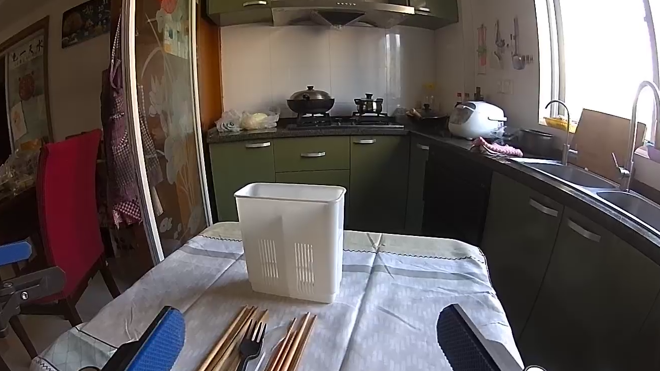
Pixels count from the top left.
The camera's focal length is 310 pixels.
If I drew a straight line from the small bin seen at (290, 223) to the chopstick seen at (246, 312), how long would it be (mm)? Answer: 142 mm.
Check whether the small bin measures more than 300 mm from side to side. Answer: Nope.
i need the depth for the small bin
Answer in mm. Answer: 392 mm.
